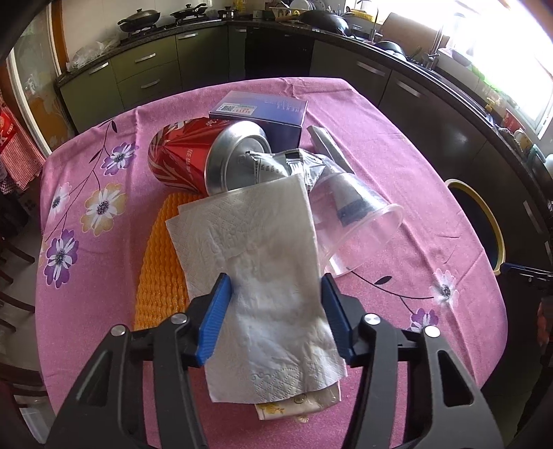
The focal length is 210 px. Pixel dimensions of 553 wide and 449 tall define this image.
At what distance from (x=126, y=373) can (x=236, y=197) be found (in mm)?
106

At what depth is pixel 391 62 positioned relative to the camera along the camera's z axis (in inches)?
19.65

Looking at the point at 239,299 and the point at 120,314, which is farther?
the point at 120,314

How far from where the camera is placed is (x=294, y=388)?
0.09 meters

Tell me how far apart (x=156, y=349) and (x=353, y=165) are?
0.26 m

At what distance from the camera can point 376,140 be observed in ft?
0.93

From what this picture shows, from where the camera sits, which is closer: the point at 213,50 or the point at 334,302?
the point at 334,302

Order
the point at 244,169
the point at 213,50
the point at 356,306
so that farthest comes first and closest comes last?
the point at 213,50 → the point at 244,169 → the point at 356,306

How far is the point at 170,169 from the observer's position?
16.1 centimetres

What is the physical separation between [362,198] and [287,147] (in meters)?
0.07

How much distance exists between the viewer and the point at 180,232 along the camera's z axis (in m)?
0.13

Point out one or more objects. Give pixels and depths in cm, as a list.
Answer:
- white paper napkin (263, 263): 11.4 cm

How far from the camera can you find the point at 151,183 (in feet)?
0.69

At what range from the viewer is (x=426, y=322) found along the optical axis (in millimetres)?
150

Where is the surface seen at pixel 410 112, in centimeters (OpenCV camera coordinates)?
(48.7, -40.8, 56.6)

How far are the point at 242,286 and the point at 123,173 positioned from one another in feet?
0.74

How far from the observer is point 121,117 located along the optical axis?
246mm

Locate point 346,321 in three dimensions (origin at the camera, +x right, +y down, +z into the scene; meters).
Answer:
(0.028, 0.037, 0.074)
